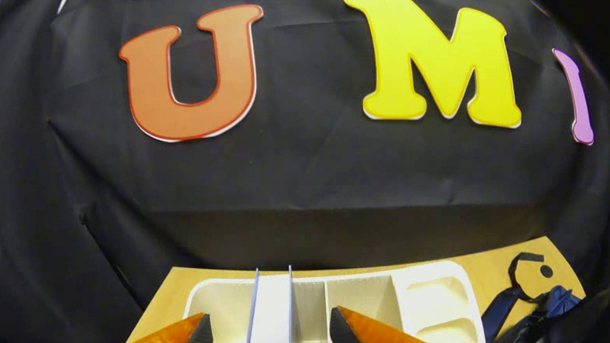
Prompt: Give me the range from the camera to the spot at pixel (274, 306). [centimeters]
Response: About 15.9 cm.

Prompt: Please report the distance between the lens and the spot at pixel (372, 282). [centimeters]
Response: About 25.4 cm from the camera.

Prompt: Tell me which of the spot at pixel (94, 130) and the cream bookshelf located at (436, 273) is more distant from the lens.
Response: The more distant is the spot at pixel (94, 130).

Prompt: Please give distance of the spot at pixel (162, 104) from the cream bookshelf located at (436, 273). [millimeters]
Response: Best guess: 522 mm.

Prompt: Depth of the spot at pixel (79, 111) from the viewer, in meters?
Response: 0.360 m or so.

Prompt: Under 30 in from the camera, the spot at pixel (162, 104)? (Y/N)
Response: Y.

